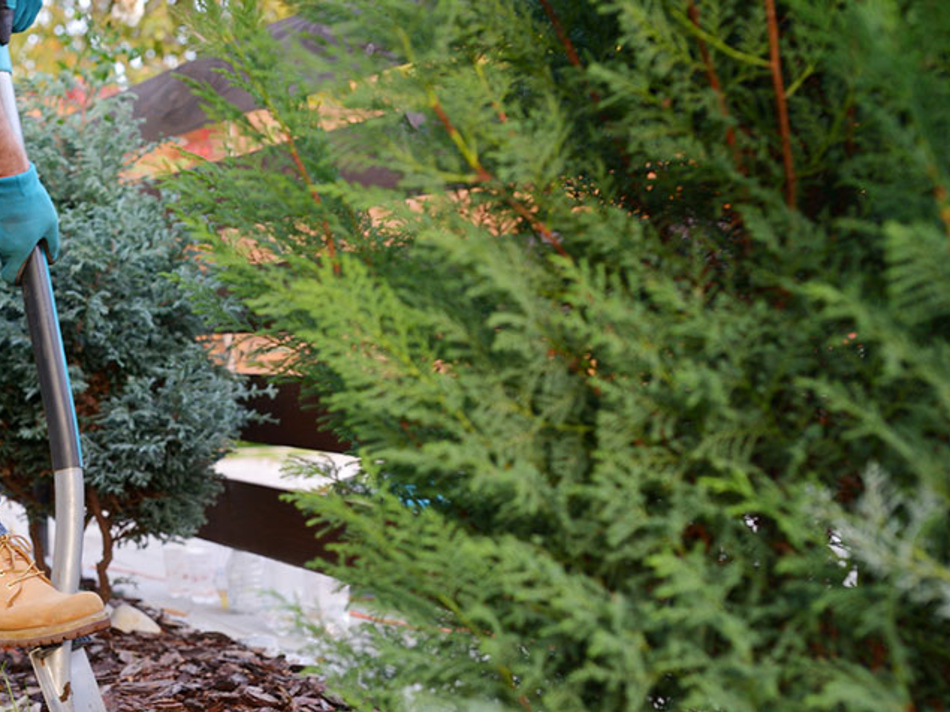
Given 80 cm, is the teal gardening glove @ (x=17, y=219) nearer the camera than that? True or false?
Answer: false
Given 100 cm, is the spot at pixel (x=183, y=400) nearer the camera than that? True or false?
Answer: false
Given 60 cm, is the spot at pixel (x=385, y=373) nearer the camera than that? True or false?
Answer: false
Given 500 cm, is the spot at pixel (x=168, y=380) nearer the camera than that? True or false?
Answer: true
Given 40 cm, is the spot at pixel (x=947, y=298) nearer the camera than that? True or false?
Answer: false
